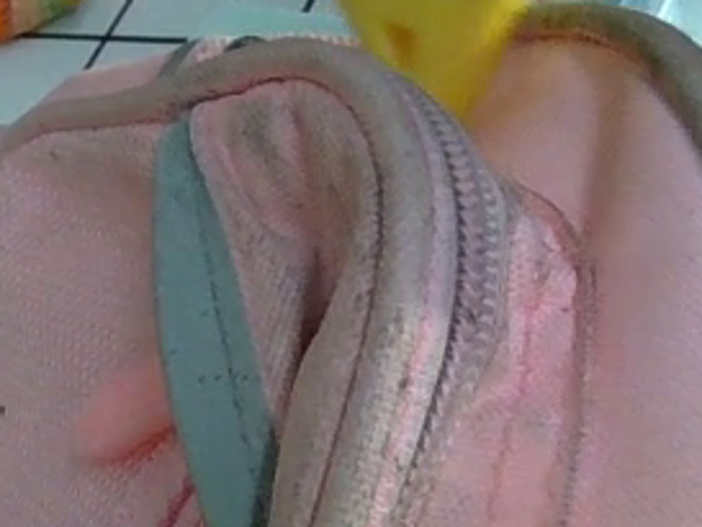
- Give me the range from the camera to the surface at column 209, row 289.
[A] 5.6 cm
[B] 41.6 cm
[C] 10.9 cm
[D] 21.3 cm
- C
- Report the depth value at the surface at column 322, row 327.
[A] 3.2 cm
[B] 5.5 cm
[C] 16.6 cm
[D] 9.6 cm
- D
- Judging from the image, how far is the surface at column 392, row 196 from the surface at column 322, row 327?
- 1.4 cm.
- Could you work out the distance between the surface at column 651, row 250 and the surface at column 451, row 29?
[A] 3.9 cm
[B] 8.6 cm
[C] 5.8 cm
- A
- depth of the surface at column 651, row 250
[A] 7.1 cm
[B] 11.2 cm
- B
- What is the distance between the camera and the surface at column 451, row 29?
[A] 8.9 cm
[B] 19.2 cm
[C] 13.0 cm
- C
